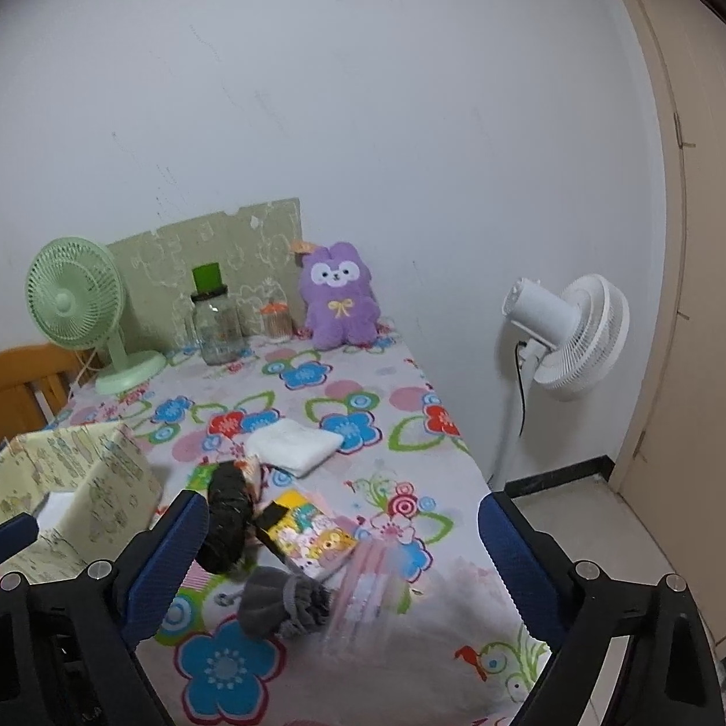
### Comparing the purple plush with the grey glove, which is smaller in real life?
the grey glove

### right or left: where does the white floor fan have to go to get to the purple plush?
left

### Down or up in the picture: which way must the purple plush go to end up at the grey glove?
down

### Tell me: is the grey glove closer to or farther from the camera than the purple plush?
closer

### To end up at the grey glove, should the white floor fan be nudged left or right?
left

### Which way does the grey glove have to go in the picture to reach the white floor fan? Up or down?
up

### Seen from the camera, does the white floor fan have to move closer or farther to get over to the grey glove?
closer

